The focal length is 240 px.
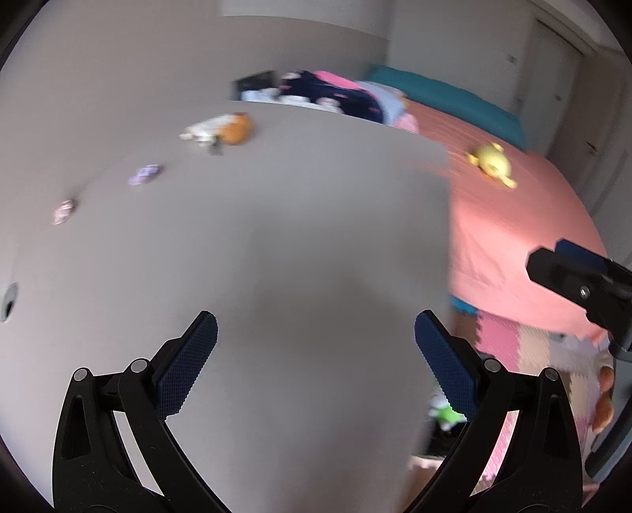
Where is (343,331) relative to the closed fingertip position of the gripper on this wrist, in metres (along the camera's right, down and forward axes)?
(0.018, 0.015, 0.019)

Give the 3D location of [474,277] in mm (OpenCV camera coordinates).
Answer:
(618, 97, 810)

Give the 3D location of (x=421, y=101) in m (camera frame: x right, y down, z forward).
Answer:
(0.748, -1.079, 1.382)

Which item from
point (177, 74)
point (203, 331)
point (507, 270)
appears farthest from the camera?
point (507, 270)

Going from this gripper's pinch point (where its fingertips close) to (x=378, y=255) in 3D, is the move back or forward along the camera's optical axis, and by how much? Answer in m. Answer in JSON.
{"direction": "forward", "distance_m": 0.059}

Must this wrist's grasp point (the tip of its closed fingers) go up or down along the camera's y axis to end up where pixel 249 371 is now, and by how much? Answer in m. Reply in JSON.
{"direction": "down", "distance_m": 0.036}

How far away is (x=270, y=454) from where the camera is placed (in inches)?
3.85

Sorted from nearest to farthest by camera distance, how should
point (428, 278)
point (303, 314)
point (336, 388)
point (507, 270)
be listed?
point (336, 388), point (303, 314), point (428, 278), point (507, 270)

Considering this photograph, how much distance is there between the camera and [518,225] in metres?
0.674

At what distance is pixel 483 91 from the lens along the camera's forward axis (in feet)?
5.752

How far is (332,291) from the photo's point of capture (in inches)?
6.59

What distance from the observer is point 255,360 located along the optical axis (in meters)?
0.133

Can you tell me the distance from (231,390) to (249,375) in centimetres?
1.5

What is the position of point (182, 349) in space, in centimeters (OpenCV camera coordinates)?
(-4.8, 3.5, 7.4)

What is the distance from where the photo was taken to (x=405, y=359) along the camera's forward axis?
138 mm

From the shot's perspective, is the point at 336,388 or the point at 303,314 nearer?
the point at 336,388

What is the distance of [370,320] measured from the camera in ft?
0.509

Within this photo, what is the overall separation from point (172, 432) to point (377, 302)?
0.161 m

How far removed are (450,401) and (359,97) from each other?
2.130ft

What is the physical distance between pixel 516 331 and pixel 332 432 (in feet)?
4.162

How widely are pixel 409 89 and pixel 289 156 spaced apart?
5.472 feet

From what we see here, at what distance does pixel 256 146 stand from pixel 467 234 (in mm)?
742

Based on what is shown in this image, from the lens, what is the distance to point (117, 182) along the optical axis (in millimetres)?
241

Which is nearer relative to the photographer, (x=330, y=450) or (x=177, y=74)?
(x=330, y=450)

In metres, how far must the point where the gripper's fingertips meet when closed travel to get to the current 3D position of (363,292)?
0.051

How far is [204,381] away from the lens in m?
0.121
